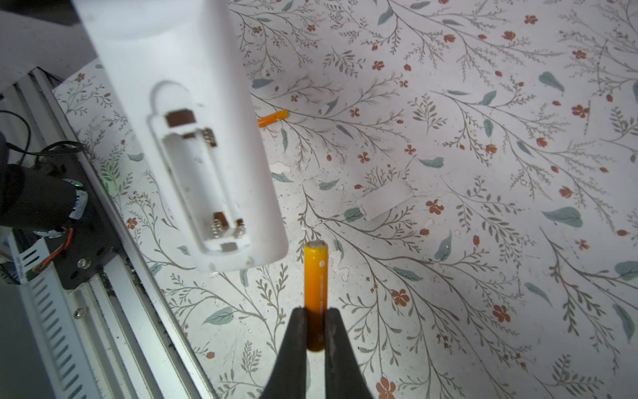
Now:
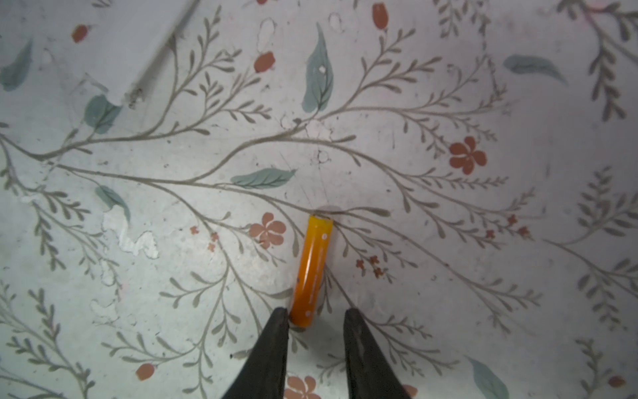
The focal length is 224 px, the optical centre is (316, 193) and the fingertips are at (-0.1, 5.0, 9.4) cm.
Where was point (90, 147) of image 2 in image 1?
[340, 223]
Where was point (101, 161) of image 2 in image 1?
[342, 231]
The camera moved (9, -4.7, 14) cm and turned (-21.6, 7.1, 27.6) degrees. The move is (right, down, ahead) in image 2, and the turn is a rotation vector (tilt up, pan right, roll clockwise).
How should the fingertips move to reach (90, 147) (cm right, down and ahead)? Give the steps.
Match in image 1: (340, 223)
Lens distortion: small
With the camera's turn undone = (340, 223) rotated by (21.6, -7.1, -27.6) degrees = (304, 132)
Shift in x = 304 - 90 = 214 px
Pixels from centre = 304 - 316 = -12 px
Depth = (focal length · move right - pixels from centre · move ahead) / shift = (224 · 9 - (-12) · 14) / 214 = (2016 - (-168)) / 214 = 2184 / 214 = 10.2 cm
Right of the camera = (x - centre x) · depth / focal length = (90 - 316) · 10.2 / 224 = -10.3 cm
Down from the camera = (y - centre y) · depth / focal length = (147 - 193) · 10.2 / 224 = -2.1 cm
Offset = (right, down, depth) - fingertips = (-10.3, -2.1, 10.2) - (-0.1, 5.0, 9.4) = (-10.2, -7.1, 0.8) cm
Between the fingers? no
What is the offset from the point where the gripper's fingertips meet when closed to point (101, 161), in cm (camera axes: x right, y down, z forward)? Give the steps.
Match in image 1: (342, 231)
Lens distortion: small
With the camera's turn undone = (342, 231) rotated by (21.6, -7.1, -27.6) degrees = (309, 139)
Shift in x = 309 - 101 = 208 px
Pixels from centre = 309 - 316 = -7 px
Depth = (focal length · move right - pixels from centre · move ahead) / shift = (224 · 9 - (-7) · 14) / 208 = (2016 - (-98)) / 208 = 2114 / 208 = 10.2 cm
Right of the camera = (x - centre x) · depth / focal length = (101 - 316) · 10.2 / 224 = -9.8 cm
Down from the camera = (y - centre y) · depth / focal length = (161 - 193) · 10.2 / 224 = -1.5 cm
Offset = (right, down, depth) - fingertips = (-9.8, -1.5, 10.2) - (-0.1, 5.0, 9.4) = (-9.7, -6.5, 0.8) cm
Between the fingers? no
